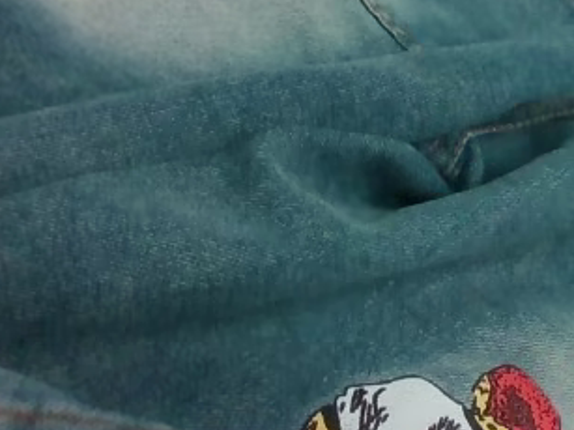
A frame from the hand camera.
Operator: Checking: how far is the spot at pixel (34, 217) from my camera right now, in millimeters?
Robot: 225mm
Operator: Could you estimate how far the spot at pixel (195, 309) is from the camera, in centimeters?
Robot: 24.6cm
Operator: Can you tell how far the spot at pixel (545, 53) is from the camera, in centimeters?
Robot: 33.8cm
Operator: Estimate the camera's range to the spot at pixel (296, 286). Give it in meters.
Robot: 0.257m
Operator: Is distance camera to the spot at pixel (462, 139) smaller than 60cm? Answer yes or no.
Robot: yes
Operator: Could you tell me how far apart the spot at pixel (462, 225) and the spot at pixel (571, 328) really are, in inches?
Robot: 1.9in
